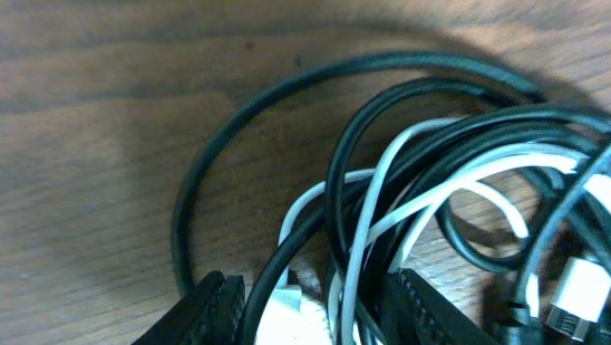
In camera coordinates, the surface at 510,240 has a depth of 115 mm.
The surface at 255,107 has a depth from the camera of 106 mm.
The surface at 561,174 and the surface at 177,243 are 114 mm apart.
The distance from the camera to the surface at 556,0 comes out to 109 mm.
Taking depth into account, the surface at 278,55 and the surface at 510,240 are 93 mm apart.
